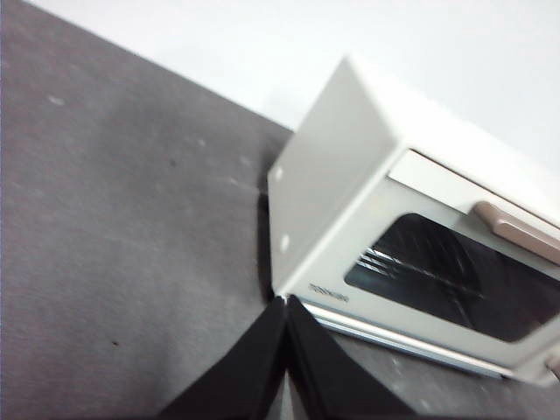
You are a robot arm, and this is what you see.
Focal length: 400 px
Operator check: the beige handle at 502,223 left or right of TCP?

Right.

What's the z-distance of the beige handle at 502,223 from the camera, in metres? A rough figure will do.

Approximately 0.27 m.

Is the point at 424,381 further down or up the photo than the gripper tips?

Down.

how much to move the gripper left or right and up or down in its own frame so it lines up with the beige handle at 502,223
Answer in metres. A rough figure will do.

Right 0.15 m, then down 0.03 m.

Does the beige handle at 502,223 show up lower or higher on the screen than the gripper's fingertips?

Higher.

